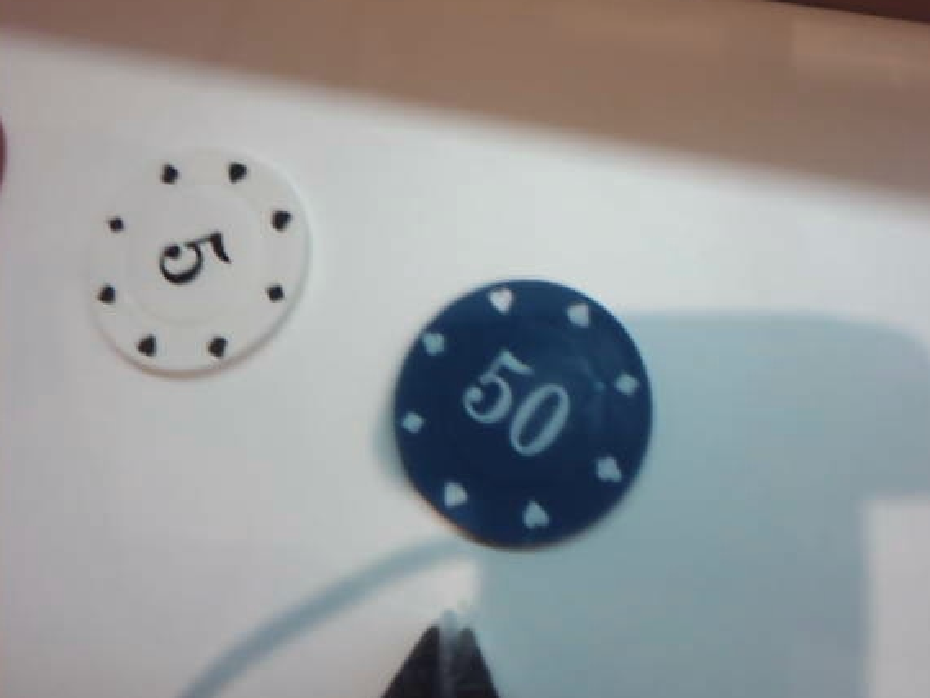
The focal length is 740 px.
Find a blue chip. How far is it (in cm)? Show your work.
Pixel: (521, 416)
Edges: (431, 504), (615, 320)
Size in pixels = sqrt((615 - 431)^2 + (504 - 320)^2) = 260 px
Physical size: about 3.8 cm
Distance from the camera = focal length * physical size / size in pixels = 740 * 3.8 / 260 = 10.8 cm
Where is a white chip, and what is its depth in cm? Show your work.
Pixel: (202, 248)
Edges: (198, 153), (198, 369)
Size in pixels = 369 - 153 = 216 px
Physical size: about 3.8 cm
Distance from the camera = focal length * physical size / size in pixels = 740 * 3.8 / 216 = 13.0 cm
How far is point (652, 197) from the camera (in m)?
0.115
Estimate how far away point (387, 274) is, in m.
0.120
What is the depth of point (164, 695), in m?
0.112
